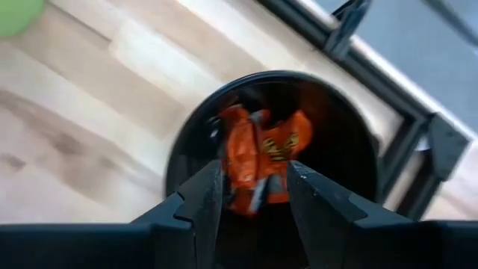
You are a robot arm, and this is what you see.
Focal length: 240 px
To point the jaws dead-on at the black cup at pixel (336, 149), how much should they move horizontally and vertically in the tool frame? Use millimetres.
Right by 73mm and down by 29mm
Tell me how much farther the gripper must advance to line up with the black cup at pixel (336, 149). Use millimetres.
~90mm
